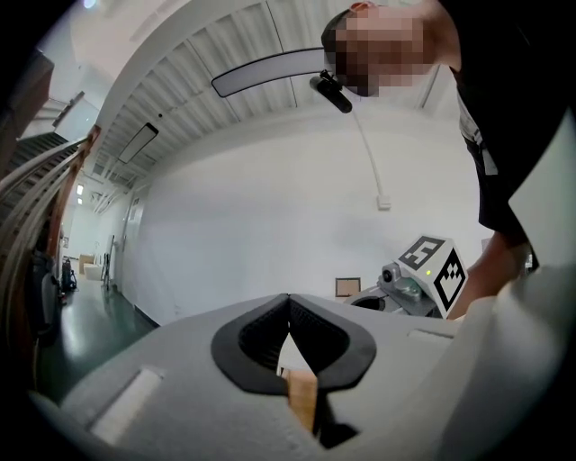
Q: If you stretched a string from the white wall near (270,207) straight to the spot at pixel (319,183), how long would it be? I need it in inches. Round it. Reply in plain English.
A: A string stretched from the white wall near (270,207) to the spot at pixel (319,183) would measure 17 inches.
Q: If you stretched a string from the spot at pixel (208,229) straight to the spot at pixel (355,227), how long would it be? I need it in inches. Round it. Reply in plain English.
A: A string stretched from the spot at pixel (208,229) to the spot at pixel (355,227) would measure 48 inches.
Q: If you stretched a string from the spot at pixel (193,212) straight to the spot at pixel (373,136), how long would it be? I need it in inches. Round it. Reply in plain English.
A: A string stretched from the spot at pixel (193,212) to the spot at pixel (373,136) would measure 76 inches.
